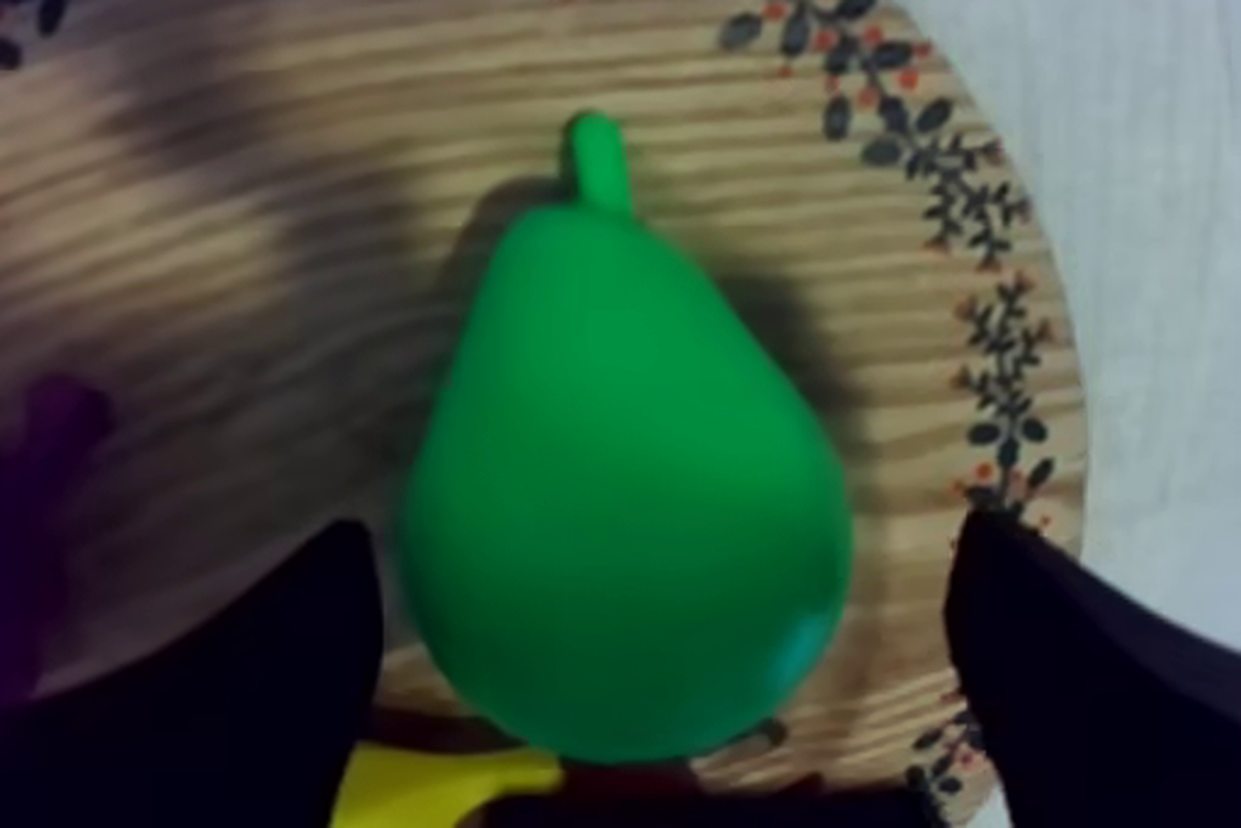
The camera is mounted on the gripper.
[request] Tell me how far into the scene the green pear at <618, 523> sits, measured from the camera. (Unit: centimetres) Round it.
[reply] 13 centimetres.
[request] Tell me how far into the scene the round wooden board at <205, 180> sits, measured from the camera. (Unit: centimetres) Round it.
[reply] 14 centimetres.
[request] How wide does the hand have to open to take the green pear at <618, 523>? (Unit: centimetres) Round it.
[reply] 7 centimetres.
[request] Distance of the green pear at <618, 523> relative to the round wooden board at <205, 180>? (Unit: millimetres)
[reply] 90 millimetres.
